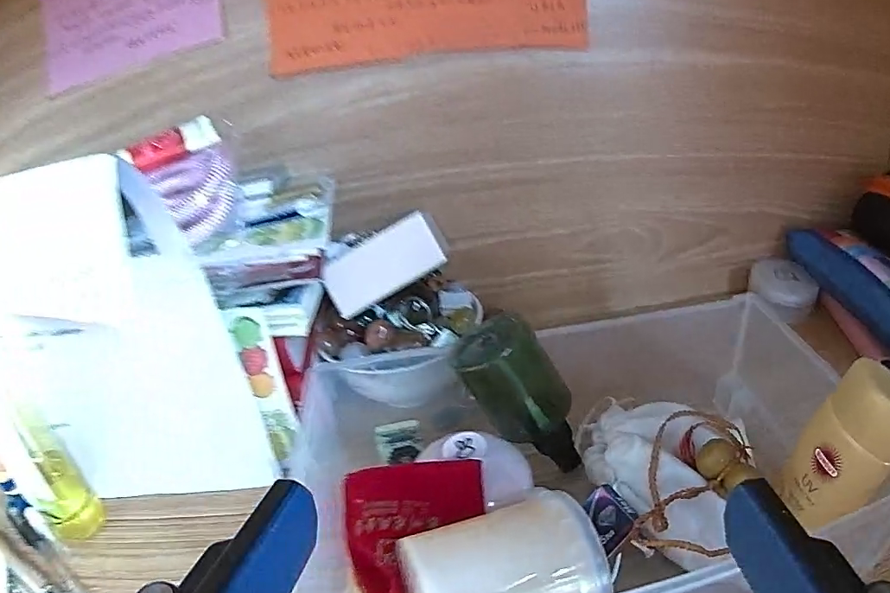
1. To slide the yellow bottle at (850, 444) toward the red pouch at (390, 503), which way should I push it, right or left, from the camera's view?
left
2. Which direction, right or left in the image, do you nudge the red pouch to move it farther from the yellow bottle at (850, 444)?
left
3. Treated as a south-up map, would the red pouch lie to the south of the green bottle at (500, 359)?
no
